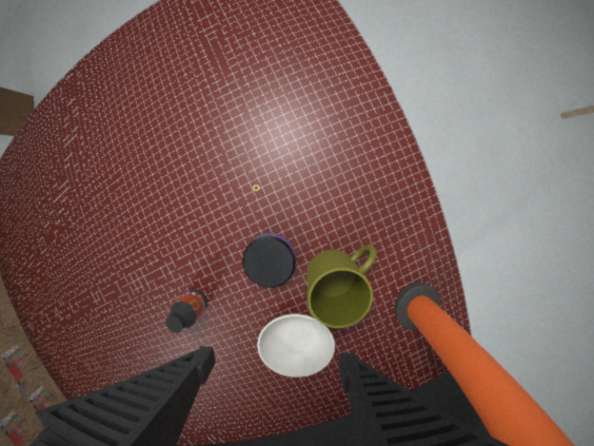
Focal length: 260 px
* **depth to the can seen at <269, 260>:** 40.2cm
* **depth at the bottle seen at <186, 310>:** 37.5cm
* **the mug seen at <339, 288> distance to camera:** 43.7cm
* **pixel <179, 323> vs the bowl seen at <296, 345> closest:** Pixel <179, 323>
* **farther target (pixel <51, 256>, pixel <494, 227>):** Pixel <494, 227>
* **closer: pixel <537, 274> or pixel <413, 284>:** Pixel <413, 284>
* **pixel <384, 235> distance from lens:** 42.8cm
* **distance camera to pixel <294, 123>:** 41.1cm
